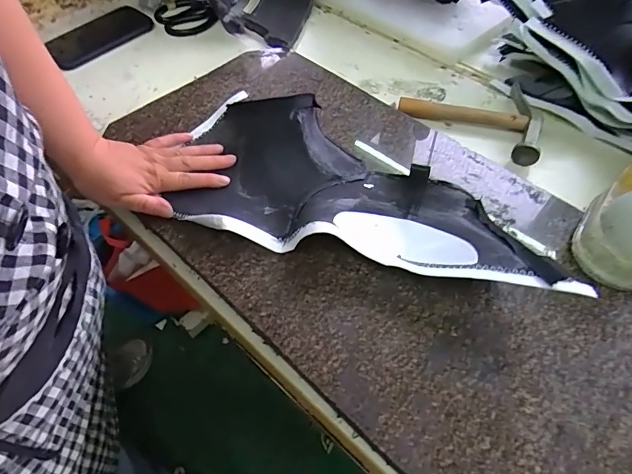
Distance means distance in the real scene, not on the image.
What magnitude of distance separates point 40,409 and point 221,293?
166 millimetres

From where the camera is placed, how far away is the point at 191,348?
1.172 metres

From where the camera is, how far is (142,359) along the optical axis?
1.116 metres

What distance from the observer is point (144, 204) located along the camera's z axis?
1.457 feet

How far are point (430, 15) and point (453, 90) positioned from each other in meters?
0.210

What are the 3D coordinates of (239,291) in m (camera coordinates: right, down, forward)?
(-0.074, 0.053, 0.405)

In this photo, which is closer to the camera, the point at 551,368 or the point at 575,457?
the point at 575,457

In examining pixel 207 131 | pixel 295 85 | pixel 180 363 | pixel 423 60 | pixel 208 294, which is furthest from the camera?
pixel 180 363

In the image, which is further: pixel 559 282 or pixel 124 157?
pixel 124 157

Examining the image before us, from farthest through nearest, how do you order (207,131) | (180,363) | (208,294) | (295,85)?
(180,363) → (295,85) → (207,131) → (208,294)

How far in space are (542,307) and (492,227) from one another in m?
0.090

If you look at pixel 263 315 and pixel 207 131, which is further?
pixel 207 131

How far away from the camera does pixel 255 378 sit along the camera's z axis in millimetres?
1138

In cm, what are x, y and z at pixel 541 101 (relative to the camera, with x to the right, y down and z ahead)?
(33.2, -19.9, 61.5)

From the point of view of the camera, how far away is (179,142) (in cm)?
50.7

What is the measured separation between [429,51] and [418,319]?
480 mm

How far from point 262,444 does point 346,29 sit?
96.3 centimetres

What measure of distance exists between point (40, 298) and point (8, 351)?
0.035m

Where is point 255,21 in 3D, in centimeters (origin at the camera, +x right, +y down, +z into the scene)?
(-10.4, -36.7, 71.1)

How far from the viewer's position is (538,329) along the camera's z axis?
390 mm

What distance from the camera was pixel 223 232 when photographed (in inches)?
17.40

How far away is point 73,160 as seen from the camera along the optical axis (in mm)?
424

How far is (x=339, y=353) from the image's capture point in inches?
14.63
